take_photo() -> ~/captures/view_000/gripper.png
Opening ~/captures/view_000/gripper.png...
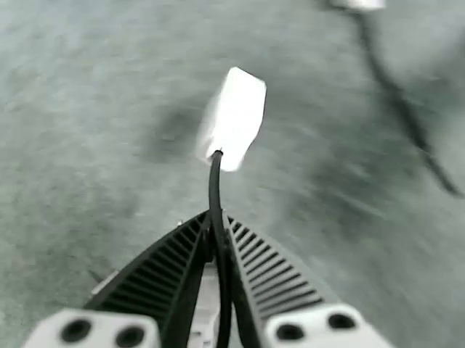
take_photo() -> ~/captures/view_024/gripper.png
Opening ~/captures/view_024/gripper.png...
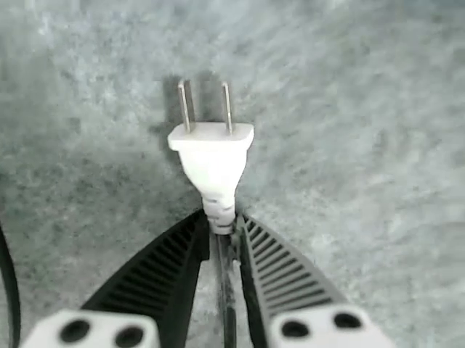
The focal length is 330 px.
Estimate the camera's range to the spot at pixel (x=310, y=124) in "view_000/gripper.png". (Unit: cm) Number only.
22.5
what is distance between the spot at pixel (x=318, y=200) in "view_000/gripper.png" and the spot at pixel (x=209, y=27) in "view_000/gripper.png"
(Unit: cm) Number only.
14.4
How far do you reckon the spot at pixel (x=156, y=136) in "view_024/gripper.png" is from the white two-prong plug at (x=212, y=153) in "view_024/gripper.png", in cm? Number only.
2.5
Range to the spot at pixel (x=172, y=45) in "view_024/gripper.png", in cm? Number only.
10.4
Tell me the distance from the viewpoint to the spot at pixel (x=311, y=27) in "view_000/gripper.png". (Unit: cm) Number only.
21.8
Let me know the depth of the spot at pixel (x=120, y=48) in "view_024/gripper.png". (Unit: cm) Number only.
10.6
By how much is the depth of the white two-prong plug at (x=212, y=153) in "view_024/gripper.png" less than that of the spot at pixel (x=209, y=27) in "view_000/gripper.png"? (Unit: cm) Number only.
12.7
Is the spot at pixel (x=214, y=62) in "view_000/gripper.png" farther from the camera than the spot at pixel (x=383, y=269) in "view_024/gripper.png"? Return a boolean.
True
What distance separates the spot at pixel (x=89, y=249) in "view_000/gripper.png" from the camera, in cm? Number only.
27.7
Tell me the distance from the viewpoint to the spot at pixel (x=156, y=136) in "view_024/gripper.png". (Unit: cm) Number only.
11.7
